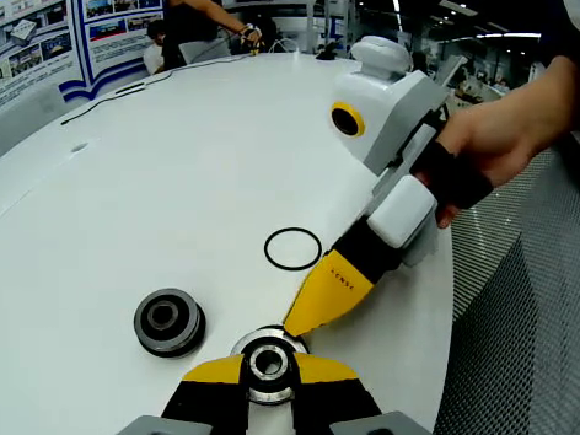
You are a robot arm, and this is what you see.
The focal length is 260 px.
In the actual world, the spot at (274, 333) is how far from the spot at (95, 364)?
122 mm.
Find a small metal wheel and give the pixel. Write n/a for anything that's not in the picture.
(268, 365)
Tell me the distance from the camera to the spot at (227, 214).
228 mm.
